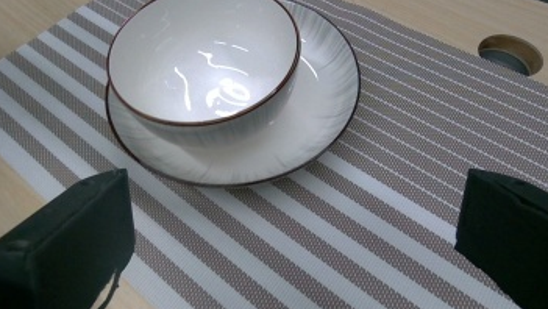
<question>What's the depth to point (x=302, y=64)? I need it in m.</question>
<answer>0.280 meters</answer>
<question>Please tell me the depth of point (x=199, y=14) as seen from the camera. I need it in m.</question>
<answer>0.214 meters</answer>
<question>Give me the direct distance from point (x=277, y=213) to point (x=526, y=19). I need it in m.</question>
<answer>0.293 meters</answer>
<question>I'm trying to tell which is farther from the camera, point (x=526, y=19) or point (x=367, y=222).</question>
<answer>point (x=526, y=19)</answer>
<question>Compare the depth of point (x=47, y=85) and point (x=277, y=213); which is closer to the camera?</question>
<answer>point (x=277, y=213)</answer>
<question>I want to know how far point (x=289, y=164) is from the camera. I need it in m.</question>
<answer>0.218 meters</answer>
